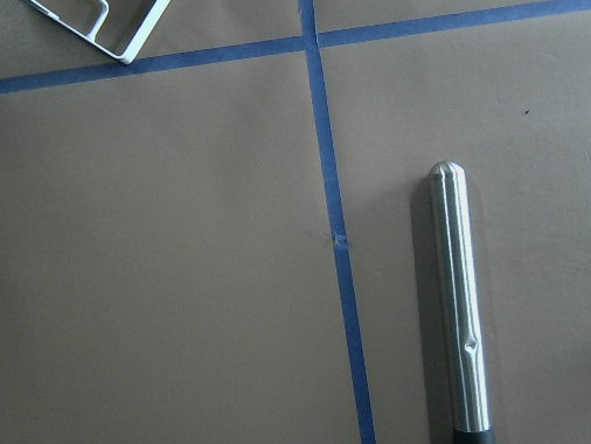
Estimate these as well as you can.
The point at (x=62, y=67) sits 371 millimeters from the camera.
In camera coordinates, the point at (x=403, y=272) has a depth of 362 millimeters.
As far as I can tell, the point at (x=329, y=303) is 365 millimeters from the camera.
